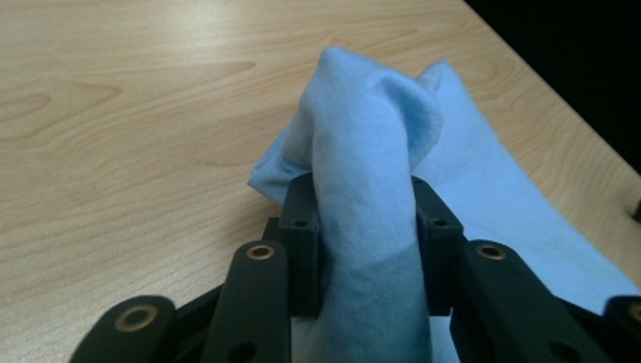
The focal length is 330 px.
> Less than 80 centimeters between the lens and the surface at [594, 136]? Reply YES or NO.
YES
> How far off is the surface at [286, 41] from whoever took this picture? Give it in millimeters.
210 millimeters
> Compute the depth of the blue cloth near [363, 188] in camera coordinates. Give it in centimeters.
8.0 centimeters
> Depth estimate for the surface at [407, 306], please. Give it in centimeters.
7.4 centimeters
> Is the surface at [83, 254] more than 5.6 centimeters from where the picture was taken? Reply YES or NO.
YES
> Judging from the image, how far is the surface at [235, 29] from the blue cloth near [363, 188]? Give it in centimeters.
16.1 centimeters
